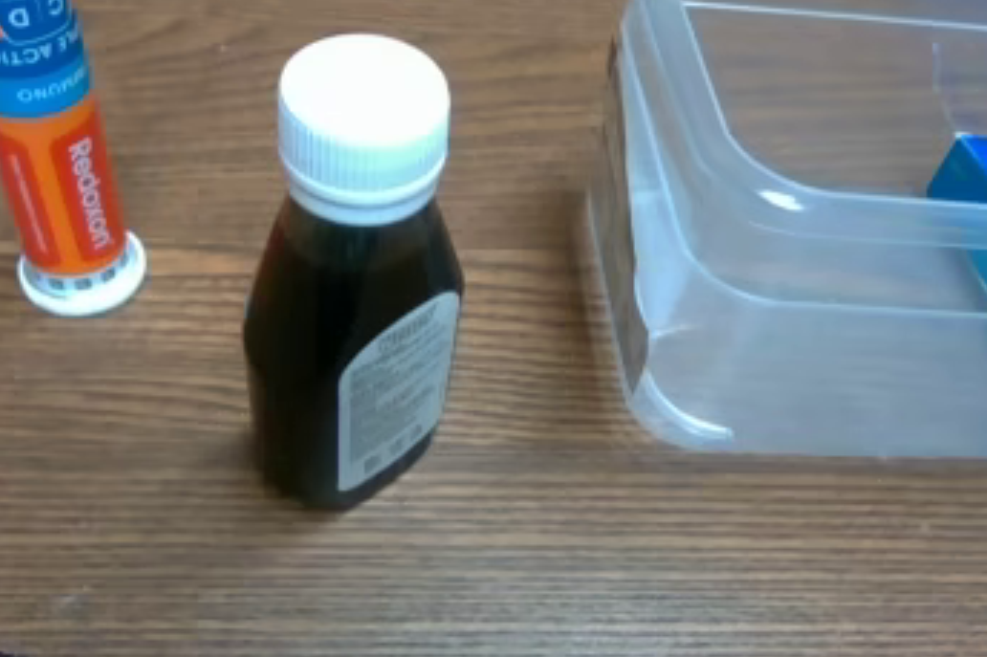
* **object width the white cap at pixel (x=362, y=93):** 1.1 inches
